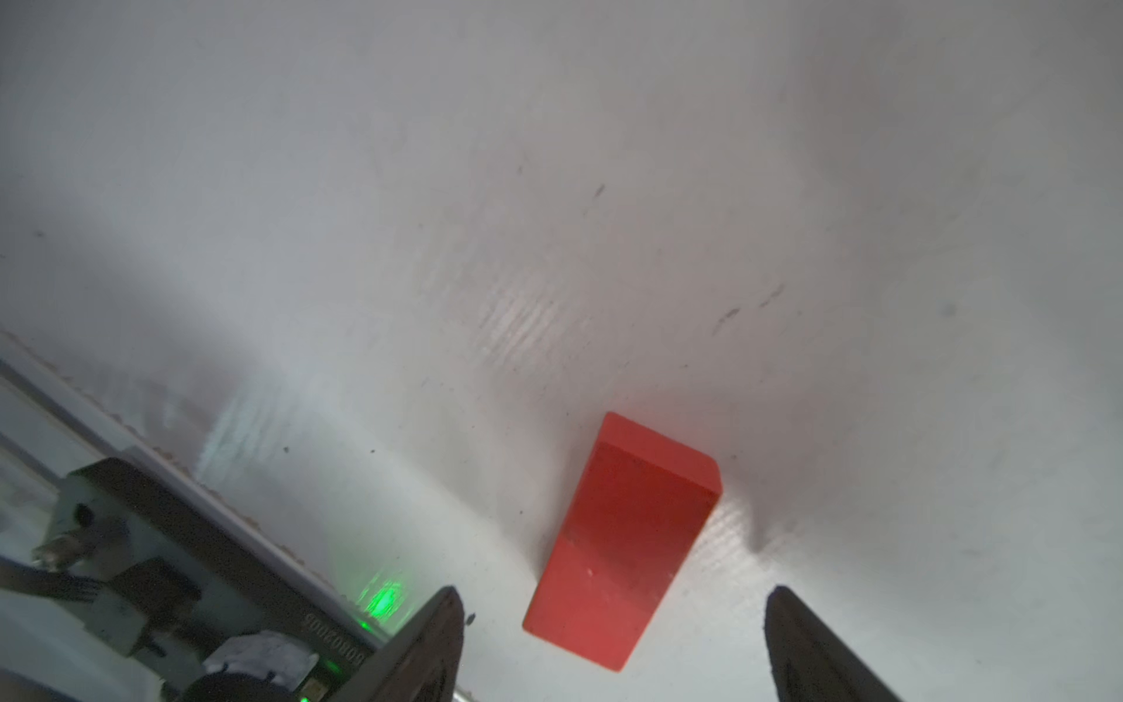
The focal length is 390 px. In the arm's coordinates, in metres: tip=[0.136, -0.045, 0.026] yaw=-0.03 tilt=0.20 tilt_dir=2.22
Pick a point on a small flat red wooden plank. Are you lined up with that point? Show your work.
Small flat red wooden plank: pixel (625, 534)
Going straight down, the gripper lands at: (594, 579)
Offset right in the image ~ 0.008 m
Offset up in the image ~ 0.014 m
Image right, in the arm's axes = (cos(yaw), sin(yaw)) = (cos(-0.03), sin(-0.03)) = (1.000, -0.030)
Image up, in the arm's axes = (-sin(yaw), cos(yaw)) = (0.030, 1.000)
Move = offset right * image right + offset up * image up = 0.008 * (1.000, -0.030) + 0.014 * (0.030, 1.000) = (0.008, 0.014) m
New position = tip + move = (0.136, -0.045) + (0.008, 0.014) = (0.144, -0.031) m
Distance to move = sqrt(0.008**2 + 0.014**2) = 0.016 m
Lined up (within 0.02 m)? 0.016 < 0.02, so yes
